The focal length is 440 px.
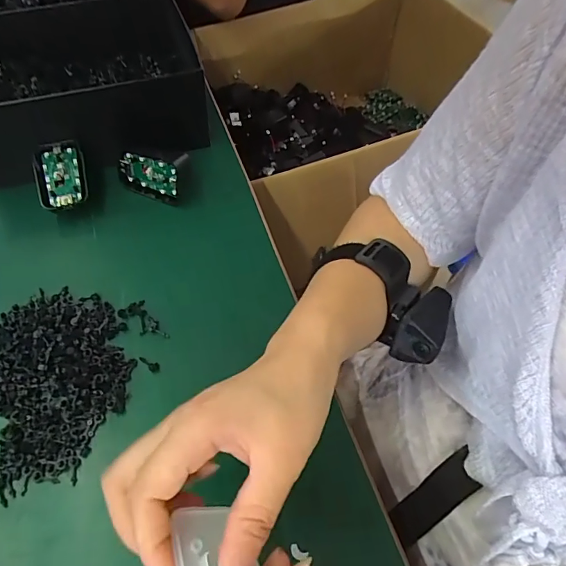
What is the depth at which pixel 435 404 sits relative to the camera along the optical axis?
0.32 m

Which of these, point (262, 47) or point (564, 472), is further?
point (262, 47)

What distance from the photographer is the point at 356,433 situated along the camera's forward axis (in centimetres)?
38.7

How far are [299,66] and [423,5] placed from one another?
10.18 inches

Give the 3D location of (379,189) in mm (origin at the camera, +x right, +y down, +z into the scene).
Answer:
(75, -75, 357)

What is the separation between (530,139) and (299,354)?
0.16 metres

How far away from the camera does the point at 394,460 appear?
0.34m

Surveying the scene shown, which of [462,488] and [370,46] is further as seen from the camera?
[370,46]

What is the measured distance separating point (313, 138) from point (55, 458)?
67.0cm

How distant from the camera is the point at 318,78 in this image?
0.91 m

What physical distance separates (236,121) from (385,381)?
0.59 meters

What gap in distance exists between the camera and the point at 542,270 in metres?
0.21

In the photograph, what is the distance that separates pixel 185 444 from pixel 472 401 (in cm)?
17.6

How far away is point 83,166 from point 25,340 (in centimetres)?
17.3

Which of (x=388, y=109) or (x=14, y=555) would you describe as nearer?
(x=14, y=555)

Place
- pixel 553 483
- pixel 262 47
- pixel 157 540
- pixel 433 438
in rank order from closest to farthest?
pixel 157 540
pixel 553 483
pixel 433 438
pixel 262 47

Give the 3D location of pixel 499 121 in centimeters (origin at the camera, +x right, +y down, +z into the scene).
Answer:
(11.3, -8.5, 24.3)

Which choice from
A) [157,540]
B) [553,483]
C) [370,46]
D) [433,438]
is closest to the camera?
[157,540]

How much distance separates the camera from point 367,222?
361 mm

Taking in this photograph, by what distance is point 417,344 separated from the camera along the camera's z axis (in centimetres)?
29.6

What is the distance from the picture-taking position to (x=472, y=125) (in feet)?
0.85

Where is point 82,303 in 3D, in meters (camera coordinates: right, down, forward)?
(-0.163, 0.017, 0.341)

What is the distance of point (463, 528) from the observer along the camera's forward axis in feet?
0.94
